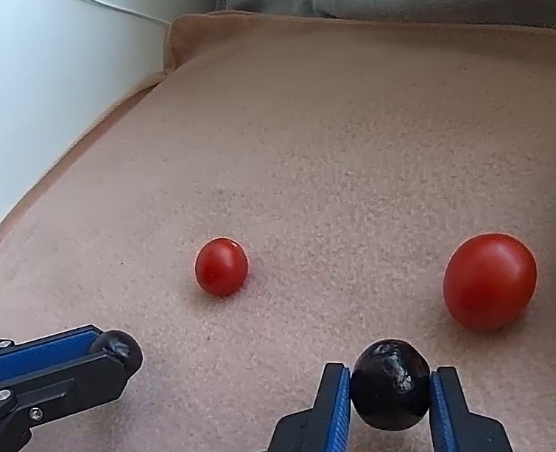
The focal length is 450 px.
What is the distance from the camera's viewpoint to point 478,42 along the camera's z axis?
0.27m

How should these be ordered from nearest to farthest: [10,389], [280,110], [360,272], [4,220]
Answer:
[10,389], [360,272], [280,110], [4,220]

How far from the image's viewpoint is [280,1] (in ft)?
1.31

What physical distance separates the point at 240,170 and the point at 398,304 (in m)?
0.14

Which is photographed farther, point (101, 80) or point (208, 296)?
point (101, 80)

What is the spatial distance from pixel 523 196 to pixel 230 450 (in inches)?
6.11

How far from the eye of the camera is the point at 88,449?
0.17 m

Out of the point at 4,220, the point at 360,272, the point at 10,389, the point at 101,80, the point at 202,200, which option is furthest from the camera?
the point at 101,80

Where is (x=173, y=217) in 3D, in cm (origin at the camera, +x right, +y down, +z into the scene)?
(-6.2, -0.5, 26.3)

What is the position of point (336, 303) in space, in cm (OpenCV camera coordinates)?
(2.3, 3.0, 17.5)

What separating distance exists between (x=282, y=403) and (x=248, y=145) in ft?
0.57

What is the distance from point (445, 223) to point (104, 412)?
0.563ft

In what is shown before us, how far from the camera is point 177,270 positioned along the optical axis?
0.749ft

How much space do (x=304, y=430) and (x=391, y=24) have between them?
0.31 metres

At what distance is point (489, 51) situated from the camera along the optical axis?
25.6 cm

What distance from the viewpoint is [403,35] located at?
12.26 inches

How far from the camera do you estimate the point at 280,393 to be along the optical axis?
15.6 centimetres

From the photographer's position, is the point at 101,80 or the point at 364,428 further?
the point at 101,80

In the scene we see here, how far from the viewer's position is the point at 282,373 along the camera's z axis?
0.16 m

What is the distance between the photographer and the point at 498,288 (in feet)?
0.42

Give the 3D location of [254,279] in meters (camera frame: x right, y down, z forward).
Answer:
(-0.011, 0.023, 0.203)

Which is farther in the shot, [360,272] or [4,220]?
[4,220]

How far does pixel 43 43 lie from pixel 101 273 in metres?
0.25
